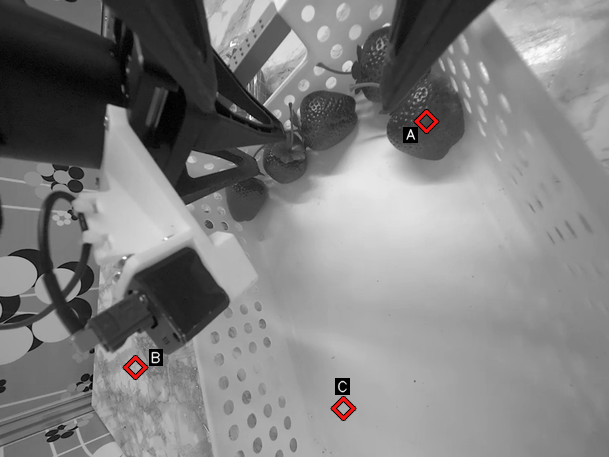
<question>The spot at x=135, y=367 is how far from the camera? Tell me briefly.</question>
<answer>The spot at x=135, y=367 is at a depth of 434 millimeters.</answer>
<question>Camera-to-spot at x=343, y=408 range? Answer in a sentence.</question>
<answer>The camera is separated from the spot at x=343, y=408 by 194 millimeters.</answer>
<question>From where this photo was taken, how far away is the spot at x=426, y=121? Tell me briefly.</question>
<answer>The depth of the spot at x=426, y=121 is 152 millimeters.</answer>
